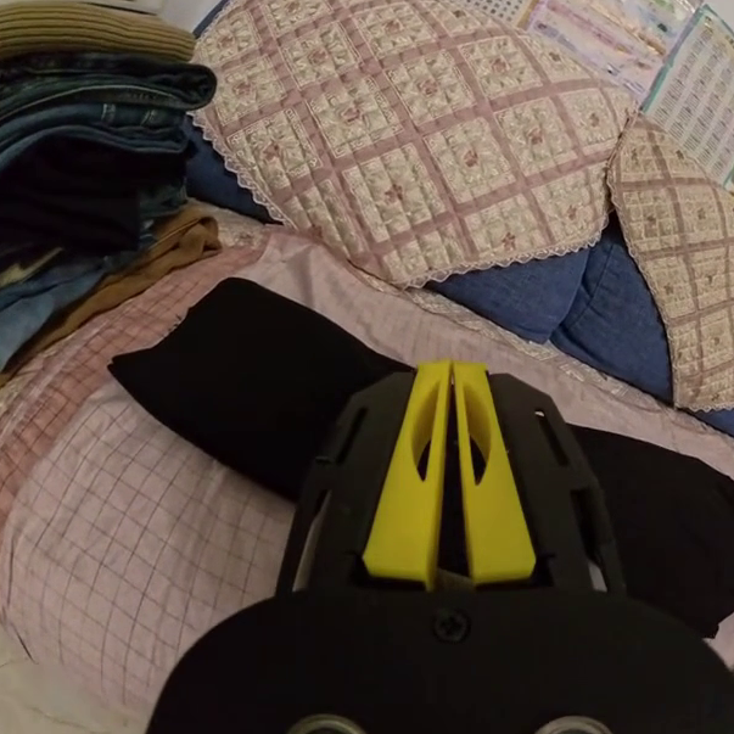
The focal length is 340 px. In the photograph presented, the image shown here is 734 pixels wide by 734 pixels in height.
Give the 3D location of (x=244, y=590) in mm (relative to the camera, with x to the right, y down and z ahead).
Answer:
(-142, 229, 311)

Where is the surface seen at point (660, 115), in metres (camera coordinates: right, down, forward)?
(1.373, -1.312, 0.985)

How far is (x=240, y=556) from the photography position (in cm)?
33.3

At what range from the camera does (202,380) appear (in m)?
0.46

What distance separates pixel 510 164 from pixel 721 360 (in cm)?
113.2

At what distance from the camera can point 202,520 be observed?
13.69 inches

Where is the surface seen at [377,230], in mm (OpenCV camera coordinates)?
(18, -361, 875)

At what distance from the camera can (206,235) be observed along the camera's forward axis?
735 millimetres

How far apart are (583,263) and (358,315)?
0.78 meters

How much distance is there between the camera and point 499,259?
0.86m

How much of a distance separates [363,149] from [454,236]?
0.34m

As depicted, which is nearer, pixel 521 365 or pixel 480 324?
pixel 521 365

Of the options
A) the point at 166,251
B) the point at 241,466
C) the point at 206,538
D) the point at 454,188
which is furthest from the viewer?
the point at 454,188

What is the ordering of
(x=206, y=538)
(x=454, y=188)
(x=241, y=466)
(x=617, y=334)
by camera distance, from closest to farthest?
1. (x=206, y=538)
2. (x=241, y=466)
3. (x=454, y=188)
4. (x=617, y=334)

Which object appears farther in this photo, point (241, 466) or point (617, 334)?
point (617, 334)

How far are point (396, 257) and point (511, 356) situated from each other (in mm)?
416

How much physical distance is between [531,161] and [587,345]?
649mm

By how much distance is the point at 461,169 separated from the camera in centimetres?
80.9

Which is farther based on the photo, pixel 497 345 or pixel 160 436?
pixel 497 345

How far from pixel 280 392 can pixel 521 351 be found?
2.455 ft

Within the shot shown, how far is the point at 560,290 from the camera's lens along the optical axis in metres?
0.94

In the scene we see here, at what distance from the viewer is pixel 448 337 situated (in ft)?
2.69

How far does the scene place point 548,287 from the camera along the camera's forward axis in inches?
36.40
